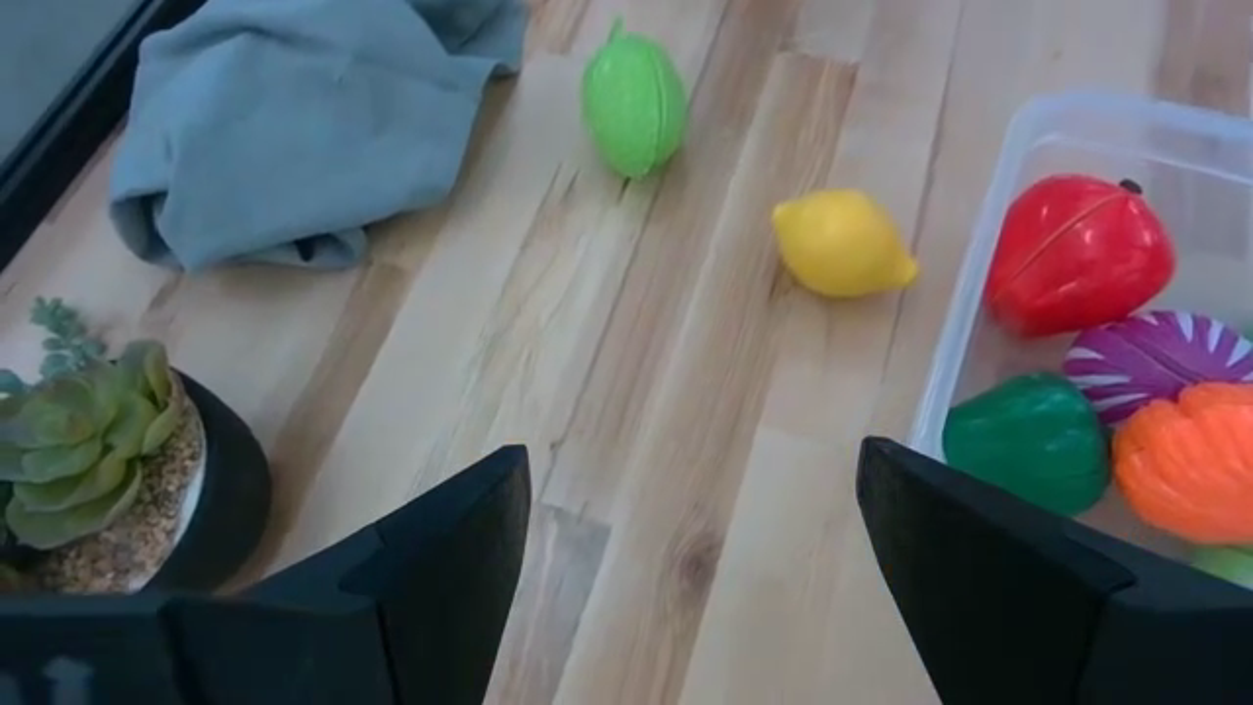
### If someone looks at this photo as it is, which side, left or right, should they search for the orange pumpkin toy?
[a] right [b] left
[a]

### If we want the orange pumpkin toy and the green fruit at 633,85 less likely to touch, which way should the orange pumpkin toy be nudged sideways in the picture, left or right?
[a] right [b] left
[a]

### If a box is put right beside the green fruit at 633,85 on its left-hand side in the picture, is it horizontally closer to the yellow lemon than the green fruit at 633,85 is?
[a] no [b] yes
[a]

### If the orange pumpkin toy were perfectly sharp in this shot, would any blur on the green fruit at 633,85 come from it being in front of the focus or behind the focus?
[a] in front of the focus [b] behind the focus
[b]

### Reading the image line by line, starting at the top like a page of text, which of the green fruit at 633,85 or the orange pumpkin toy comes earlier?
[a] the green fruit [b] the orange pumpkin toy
[a]

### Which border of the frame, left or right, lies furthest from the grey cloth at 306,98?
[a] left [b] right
[b]

